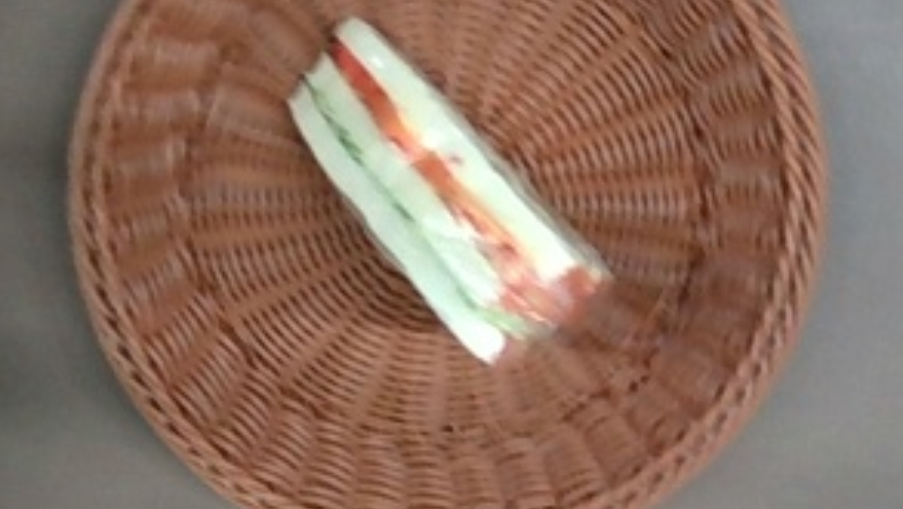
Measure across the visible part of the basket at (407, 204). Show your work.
Real size: about 29.2 cm
Edges: (90, 310), (806, 71)
Size in pixels = sqrt((806 - 90)^2 + (310 - 71)^2) = 755 px
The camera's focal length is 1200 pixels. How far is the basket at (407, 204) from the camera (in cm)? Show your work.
Depth = focal length * real size / size in pixels = 1200 * 29.2 / 755 = 46.4 cm
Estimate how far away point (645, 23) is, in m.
0.491
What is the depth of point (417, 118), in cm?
43.4
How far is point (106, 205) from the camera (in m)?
0.463
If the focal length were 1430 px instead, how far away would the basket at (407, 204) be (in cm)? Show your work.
Depth = focal length * real size / size in pixels = 1430 * 29.2 / 755 = 55.3 cm
